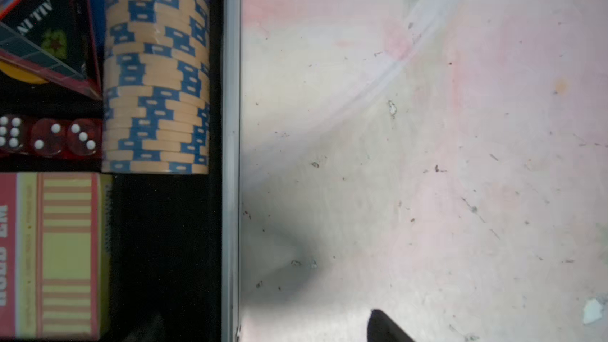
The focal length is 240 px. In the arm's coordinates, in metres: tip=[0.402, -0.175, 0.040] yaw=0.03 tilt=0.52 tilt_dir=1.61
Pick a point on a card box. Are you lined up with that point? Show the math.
Card box: at (14, 256)
Going straight down, the gripper lands at: (269, 280)
Error right in the picture ≈ -0.098 m
Error up in the picture ≈ 0.019 m
Picture right, in the arm's axes = (cos(yaw), sin(yaw)) = (cos(0.03), sin(0.03)) = (1.000, 0.030)
Picture up, in the arm's axes = (-sin(yaw), cos(yaw)) = (-0.030, 1.000)
Move = error right × picture right + error up × picture up = -0.098 × (1.000, 0.030) + 0.019 × (-0.030, 1.000) = (-0.099, 0.016) m
Target = tip + move = (0.402, -0.175) + (-0.099, 0.016) = (0.303, -0.159) m
Length of the move = √((-0.099)² + 0.016²) = 0.100 m
Lined up (within 0.02 m)? 0.100 ≥ 0.02, so no
